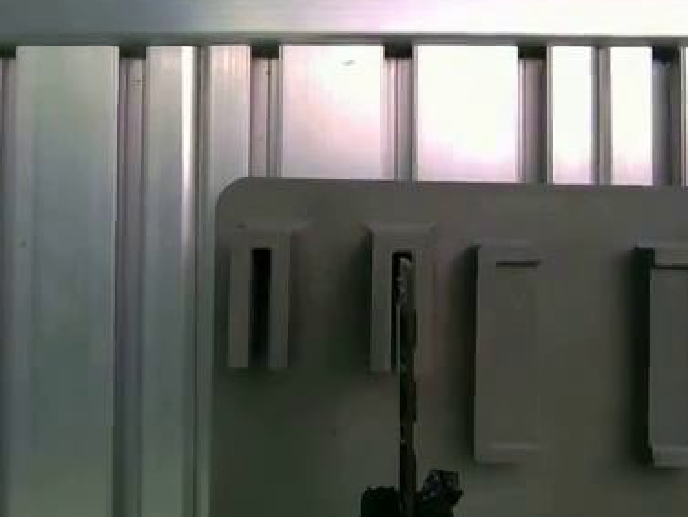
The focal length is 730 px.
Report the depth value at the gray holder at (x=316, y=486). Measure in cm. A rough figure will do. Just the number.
21
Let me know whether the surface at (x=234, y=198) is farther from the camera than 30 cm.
No
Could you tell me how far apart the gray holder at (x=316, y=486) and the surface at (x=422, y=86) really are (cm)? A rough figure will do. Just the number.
12
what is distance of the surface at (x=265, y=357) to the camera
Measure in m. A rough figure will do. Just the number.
0.19
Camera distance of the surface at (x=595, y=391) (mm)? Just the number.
207
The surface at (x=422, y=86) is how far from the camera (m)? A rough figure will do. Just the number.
0.21
